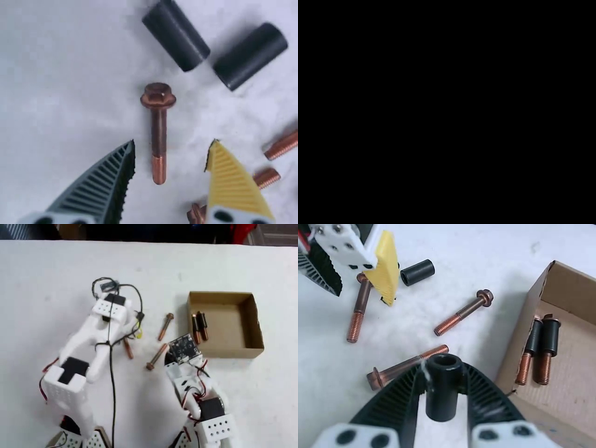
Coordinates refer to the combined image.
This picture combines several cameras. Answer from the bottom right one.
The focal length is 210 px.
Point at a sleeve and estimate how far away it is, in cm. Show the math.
Position in the image: (442, 388)
Opposite edges: (441, 353), (448, 420)
Size in pixels = sqrt((448 - 441)**2 + (420 - 353)**2) = 67 px
True size ~ 4.1 cm
Distance = focal length * true size / size in pixels = 210 * 4.1 / 67 = 12.9 cm
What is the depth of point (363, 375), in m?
0.18
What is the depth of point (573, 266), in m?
0.30
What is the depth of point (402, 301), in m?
0.22
